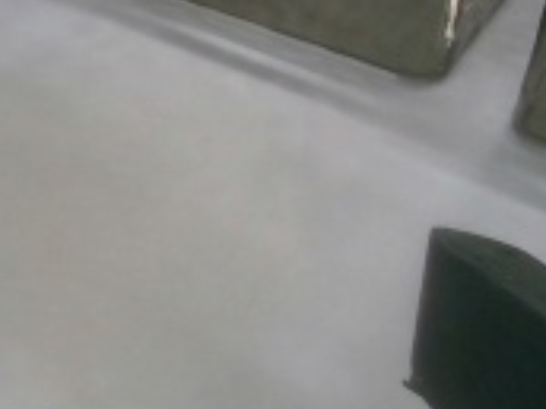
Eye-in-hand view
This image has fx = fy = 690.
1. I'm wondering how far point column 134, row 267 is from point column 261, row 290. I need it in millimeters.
41
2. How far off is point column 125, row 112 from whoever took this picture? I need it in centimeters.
26.2
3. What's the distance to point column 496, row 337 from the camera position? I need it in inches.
3.4
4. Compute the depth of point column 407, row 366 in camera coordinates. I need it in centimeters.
19.6
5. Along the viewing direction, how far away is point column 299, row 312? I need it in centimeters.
20.7
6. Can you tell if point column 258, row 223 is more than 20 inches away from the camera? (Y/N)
N
